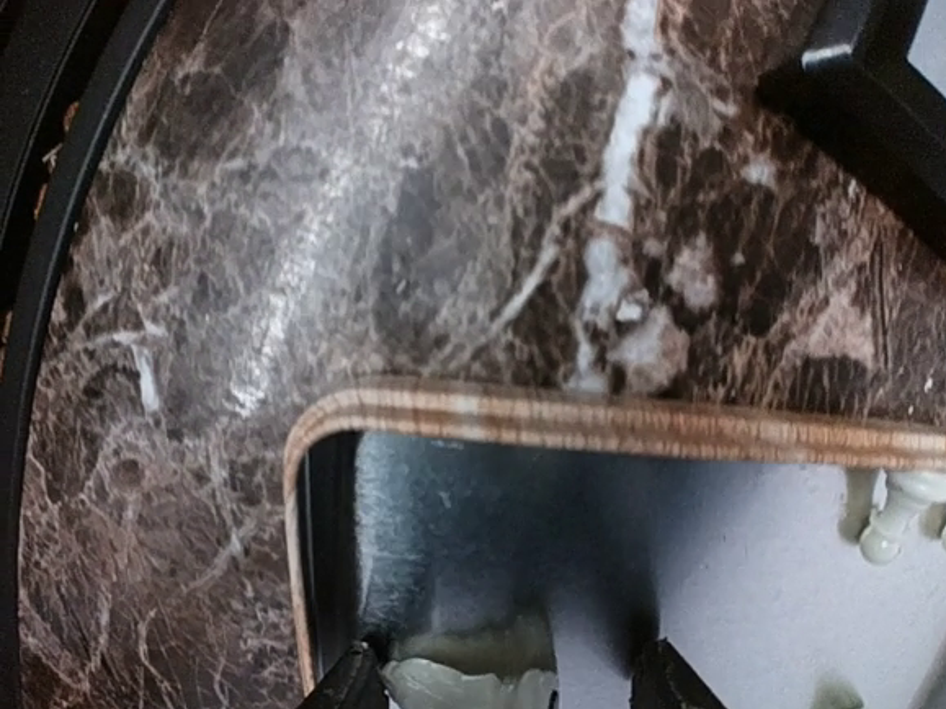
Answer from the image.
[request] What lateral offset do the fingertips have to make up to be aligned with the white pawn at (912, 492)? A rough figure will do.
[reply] 0.07 meters to the right
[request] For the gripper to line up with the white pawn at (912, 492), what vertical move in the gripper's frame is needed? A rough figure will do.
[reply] 0.04 meters up
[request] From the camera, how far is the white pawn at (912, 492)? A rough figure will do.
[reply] 0.07 meters
